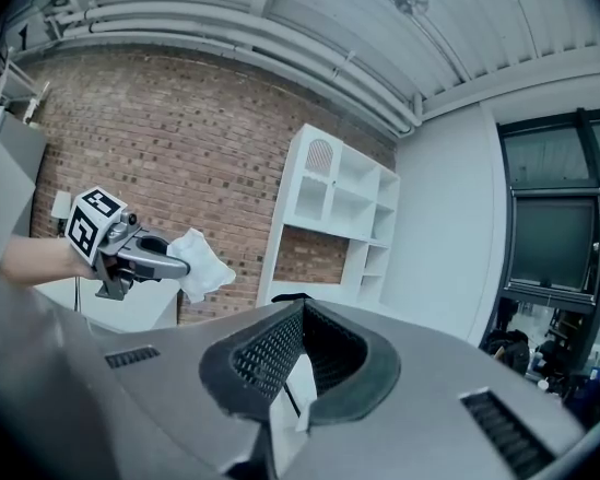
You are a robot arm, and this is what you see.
Input: Tell me the distance between the white wad at pixel <200, 265> and pixel <346, 190>.
Output: 106.2 cm
Input: Guess how far the white wad at pixel <200, 265> is from the lens.
Output: 23.8 cm
Input: From this vantage point, how far off is pixel <199, 143>?
Output: 94.2 cm
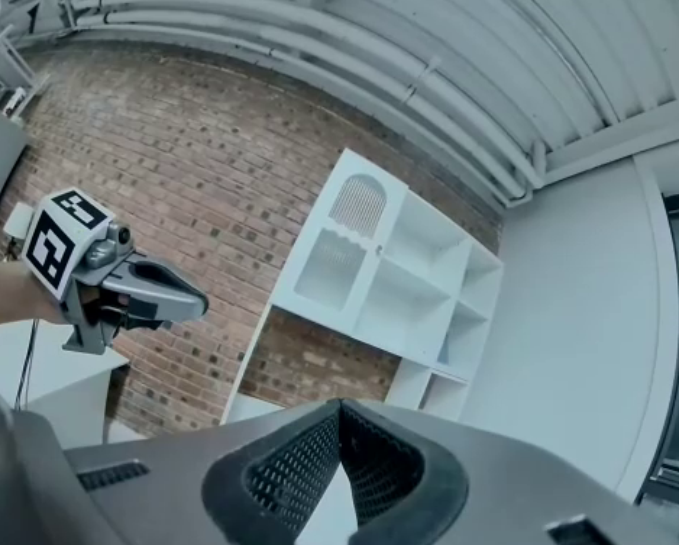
Input: Tell me the distance between pixel <280, 268> and the white shelf hutch at pixel <380, 284>.
Output: 48.6 cm
Input: Guess how far the white shelf hutch at pixel <380, 284> is from the lens.
Output: 106.3 cm
Input: From this vantage point, how far off is pixel <511, 421>?
Output: 78.8 cm
